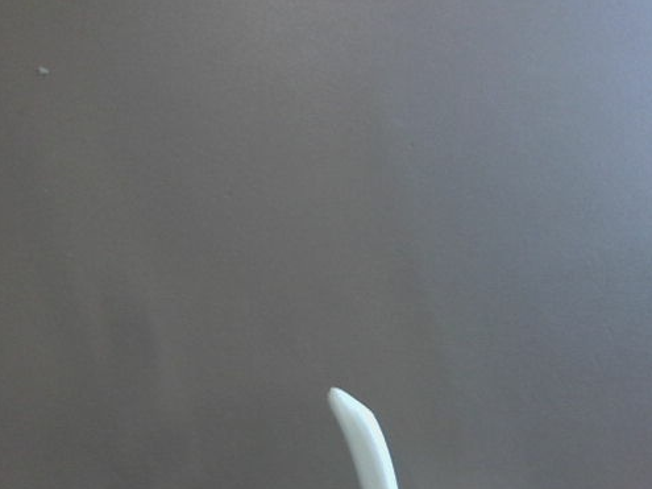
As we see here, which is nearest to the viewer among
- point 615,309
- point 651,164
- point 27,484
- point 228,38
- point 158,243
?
point 27,484

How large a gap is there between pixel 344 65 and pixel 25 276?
6.31 inches

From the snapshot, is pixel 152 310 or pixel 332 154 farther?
pixel 332 154

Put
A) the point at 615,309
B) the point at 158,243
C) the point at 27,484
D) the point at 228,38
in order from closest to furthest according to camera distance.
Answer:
1. the point at 27,484
2. the point at 158,243
3. the point at 228,38
4. the point at 615,309

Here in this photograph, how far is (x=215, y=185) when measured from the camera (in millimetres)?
253

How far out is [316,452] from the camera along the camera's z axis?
238 mm

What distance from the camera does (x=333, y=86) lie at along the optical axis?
27.9cm

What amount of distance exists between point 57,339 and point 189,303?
48mm

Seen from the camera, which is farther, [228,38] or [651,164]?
[651,164]

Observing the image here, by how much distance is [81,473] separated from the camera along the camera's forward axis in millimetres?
215

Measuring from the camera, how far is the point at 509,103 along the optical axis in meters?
0.303

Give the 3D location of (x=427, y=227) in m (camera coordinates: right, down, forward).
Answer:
(0.046, -0.008, 0.275)

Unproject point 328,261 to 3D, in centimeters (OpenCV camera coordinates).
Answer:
(0.1, 0.7, 25.8)

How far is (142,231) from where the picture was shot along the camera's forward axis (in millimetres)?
241

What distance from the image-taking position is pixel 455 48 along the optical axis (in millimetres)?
302

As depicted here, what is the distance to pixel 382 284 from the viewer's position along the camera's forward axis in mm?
263

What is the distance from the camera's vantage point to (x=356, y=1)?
0.960 ft

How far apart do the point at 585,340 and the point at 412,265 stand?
0.304ft

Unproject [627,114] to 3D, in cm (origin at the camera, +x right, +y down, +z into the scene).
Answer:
(16.1, -7.0, 32.3)

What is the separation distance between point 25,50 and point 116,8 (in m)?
0.040

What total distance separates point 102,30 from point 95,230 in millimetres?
84

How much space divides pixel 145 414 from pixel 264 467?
0.159 ft

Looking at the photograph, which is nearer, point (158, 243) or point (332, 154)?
point (158, 243)
